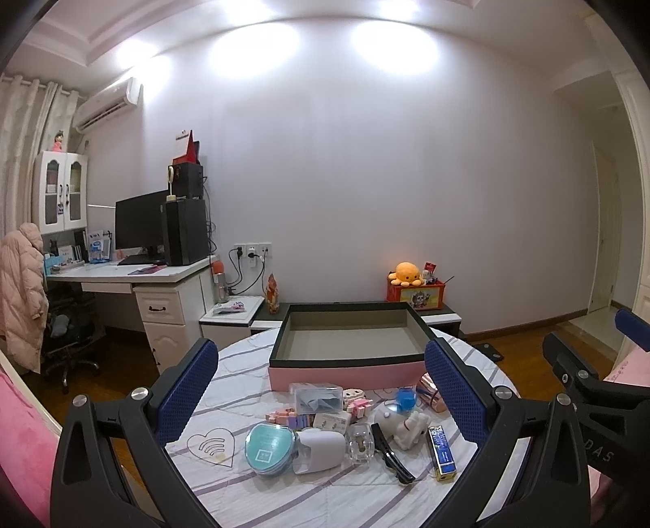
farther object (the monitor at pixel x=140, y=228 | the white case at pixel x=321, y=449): the monitor
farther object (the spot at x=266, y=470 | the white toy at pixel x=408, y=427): the white toy at pixel x=408, y=427
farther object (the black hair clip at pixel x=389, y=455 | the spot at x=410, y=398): the spot at x=410, y=398
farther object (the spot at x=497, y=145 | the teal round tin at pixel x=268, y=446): the spot at x=497, y=145
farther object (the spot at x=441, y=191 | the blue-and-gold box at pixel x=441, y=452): the spot at x=441, y=191
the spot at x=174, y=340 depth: 1.116 m
